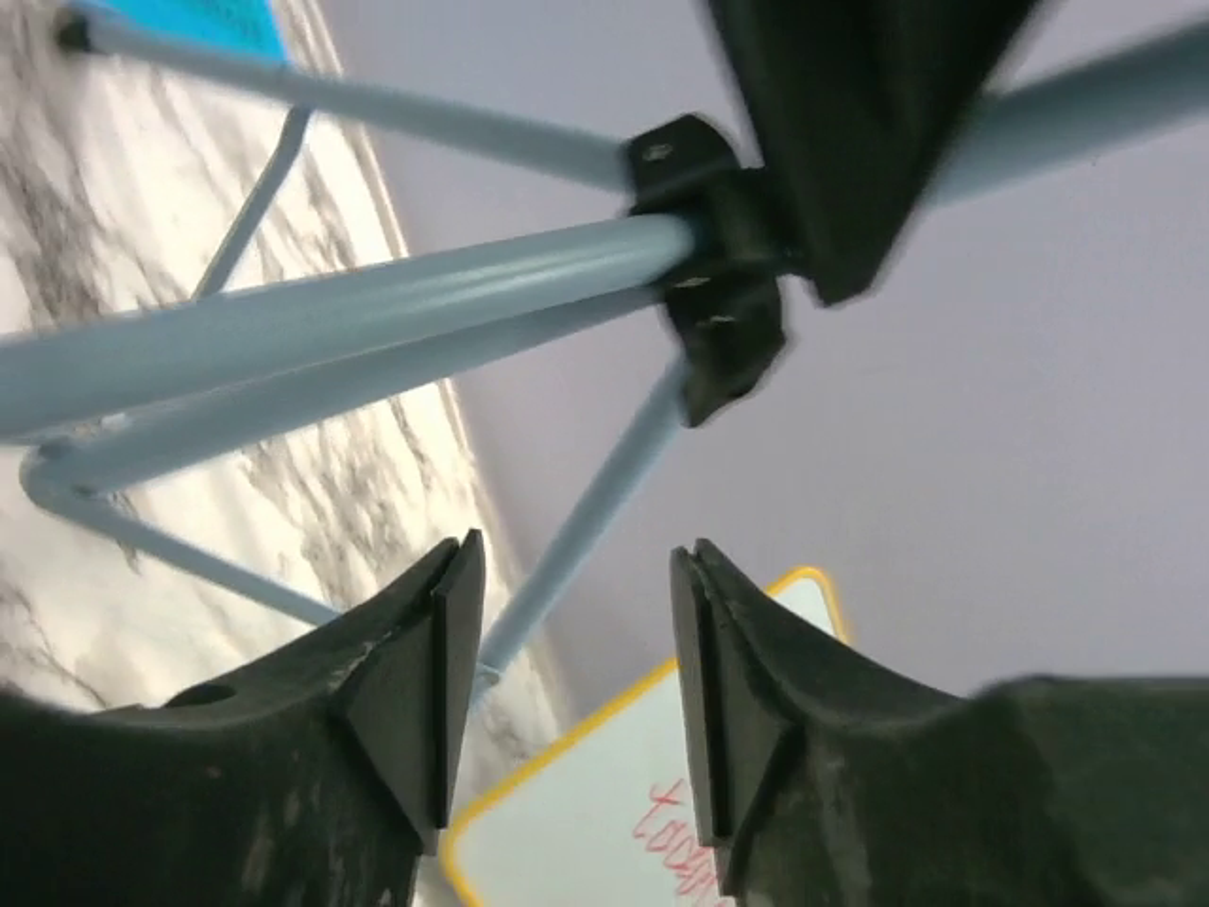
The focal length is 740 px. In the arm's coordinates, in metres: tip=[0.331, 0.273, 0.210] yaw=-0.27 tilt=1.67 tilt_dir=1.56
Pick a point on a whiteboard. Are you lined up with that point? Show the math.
Whiteboard: pixel (590, 826)
Spot straight below the gripper: left of the picture
Error right in the picture ≈ 0.281 m
Error up in the picture ≈ 0.117 m
Picture right, in the arm's axes = (cos(yaw), sin(yaw)) = (cos(-0.27), sin(-0.27)) = (0.964, -0.267)
Picture up, in the arm's axes = (-sin(yaw), cos(yaw)) = (0.267, 0.964)
Move = error right × picture right + error up × picture up = 0.281 × (0.964, -0.267) + 0.117 × (0.267, 0.964) = (0.302, 0.038) m
Goal = tip + move = (0.331, 0.273) + (0.302, 0.038) = (0.633, 0.311) m
Distance to move = √(0.302² + 0.038²) = 0.304 m
Lined up (within 0.02 m)? 0.304 ≥ 0.02, so no
